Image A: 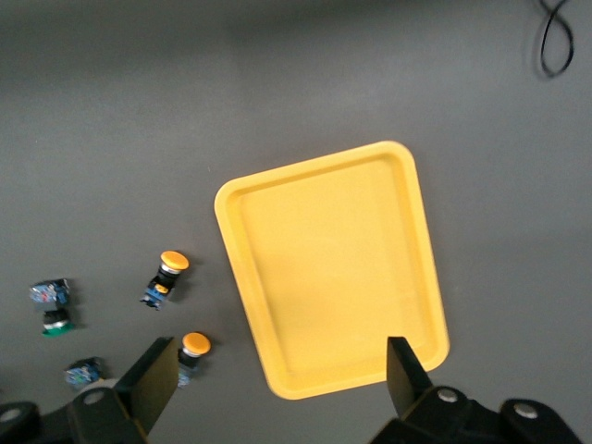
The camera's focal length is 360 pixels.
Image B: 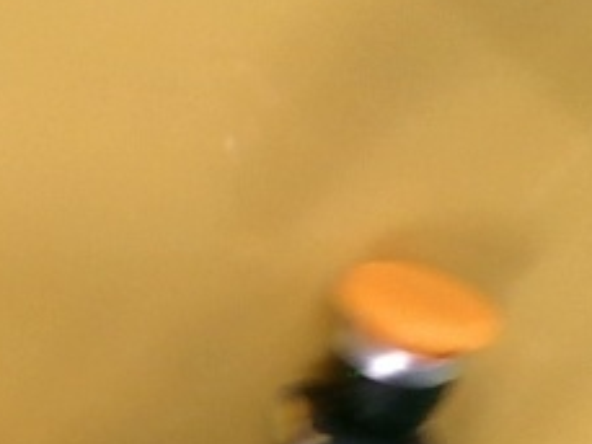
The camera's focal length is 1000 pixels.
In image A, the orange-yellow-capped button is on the left.
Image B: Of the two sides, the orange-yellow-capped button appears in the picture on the right.
